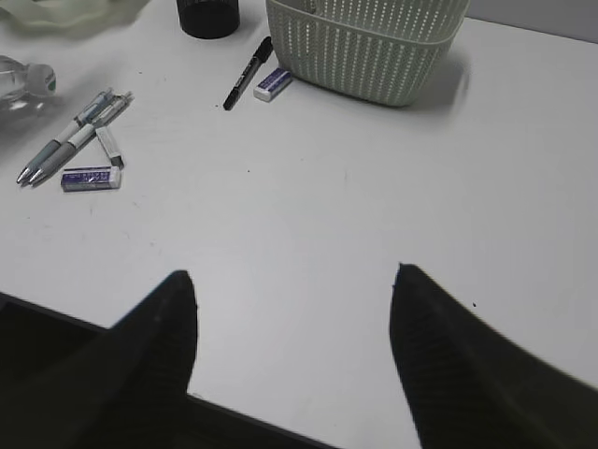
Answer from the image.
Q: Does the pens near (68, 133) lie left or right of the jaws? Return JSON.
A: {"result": "left"}
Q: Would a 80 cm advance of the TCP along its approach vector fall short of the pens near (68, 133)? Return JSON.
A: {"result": false}
